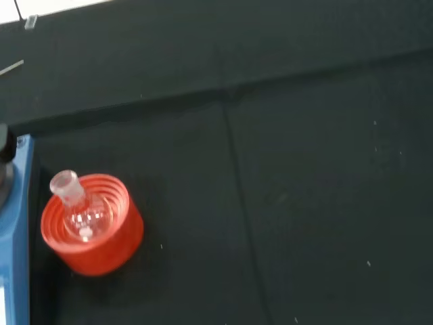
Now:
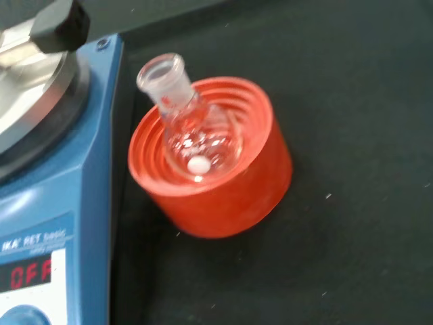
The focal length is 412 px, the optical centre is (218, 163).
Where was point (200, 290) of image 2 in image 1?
[85, 306]
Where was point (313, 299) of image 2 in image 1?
[148, 304]
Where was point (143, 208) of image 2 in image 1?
[48, 257]
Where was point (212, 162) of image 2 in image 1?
[94, 229]
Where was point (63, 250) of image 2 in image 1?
[3, 288]
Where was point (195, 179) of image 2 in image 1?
[83, 239]
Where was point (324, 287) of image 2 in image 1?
[154, 297]
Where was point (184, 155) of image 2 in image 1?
[77, 227]
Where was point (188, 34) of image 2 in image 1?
[81, 128]
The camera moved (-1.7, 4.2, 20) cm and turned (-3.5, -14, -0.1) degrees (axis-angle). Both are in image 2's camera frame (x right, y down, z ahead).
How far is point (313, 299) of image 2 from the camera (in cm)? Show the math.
Same point in image 1: (148, 304)
Lens distortion: small
Corrected for the turn = (148, 304) rotated by (3.5, 14, 0.1) degrees = (250, 275)
Shift in x = 250 - 313 = -63 px
Pixels from centre = 250 - 218 = 32 px
Depth = (focal length * move right - pixels from centre * move ahead) / shift = (412 * (-1.7) - 32 * 20) / (-63) = (-700.4 - 640) / (-63) = -1340.4 / (-63) = 21.3 cm
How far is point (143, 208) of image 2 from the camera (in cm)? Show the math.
Same point in image 1: (48, 257)
Lens distortion: small
Corrected for the turn = (48, 257) rotated by (3.5, 14, 0.1) degrees = (158, 225)
Shift in y = 225 - 208 = 17 px
Pixels from centre = 225 - 163 = 62 px
Depth = (focal length * move down - pixels from centre * move ahead) / shift = (412 * 4.2 - 62 * 20) / 17 = (1730.4 - 1240) / 17 = 490.4 / 17 = 28.8 cm
